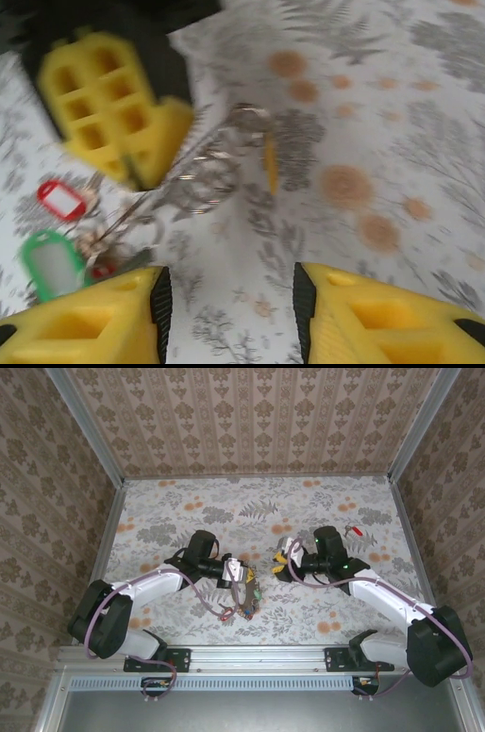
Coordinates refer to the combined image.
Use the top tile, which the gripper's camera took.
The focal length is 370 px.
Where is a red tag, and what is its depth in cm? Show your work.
Location: (61, 200)
Edge pixels: (52, 214), (71, 187)
Apparent size = √((71 − 52)² + (214 − 187)²) = 33 px
True size ≈ 2.5 cm
Depth = focal length × true size ÷ apparent size = 370 × 2.5 ÷ 33 = 28.0 cm
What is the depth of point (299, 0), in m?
0.441
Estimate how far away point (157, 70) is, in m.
0.135
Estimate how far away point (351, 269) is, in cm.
24.8
